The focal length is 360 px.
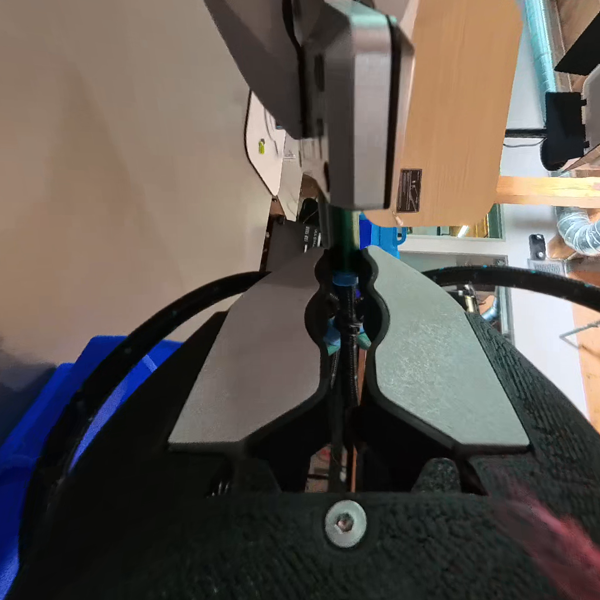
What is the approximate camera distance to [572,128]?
694 mm

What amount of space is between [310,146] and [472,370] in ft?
0.266

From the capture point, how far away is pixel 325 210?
0.119m

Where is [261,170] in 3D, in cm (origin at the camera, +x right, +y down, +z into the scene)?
(-5.0, -19.3, 52.9)

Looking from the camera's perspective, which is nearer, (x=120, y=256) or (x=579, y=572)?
(x=579, y=572)

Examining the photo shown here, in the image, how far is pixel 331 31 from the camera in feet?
0.242

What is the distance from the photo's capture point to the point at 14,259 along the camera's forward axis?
20.0 cm

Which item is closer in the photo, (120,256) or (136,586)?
(136,586)

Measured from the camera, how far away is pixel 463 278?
0.372ft

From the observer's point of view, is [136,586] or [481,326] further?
[481,326]

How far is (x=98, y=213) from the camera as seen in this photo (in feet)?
0.812

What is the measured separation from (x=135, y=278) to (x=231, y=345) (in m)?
0.229

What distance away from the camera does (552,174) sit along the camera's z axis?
3.293m

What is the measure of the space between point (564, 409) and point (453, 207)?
0.577 m

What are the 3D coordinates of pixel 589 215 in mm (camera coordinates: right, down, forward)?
(2692, -797, 2968)

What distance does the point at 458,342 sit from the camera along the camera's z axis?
0.082m

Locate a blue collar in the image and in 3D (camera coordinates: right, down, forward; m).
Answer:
(343,279), at (0.016, -0.008, 0.122)
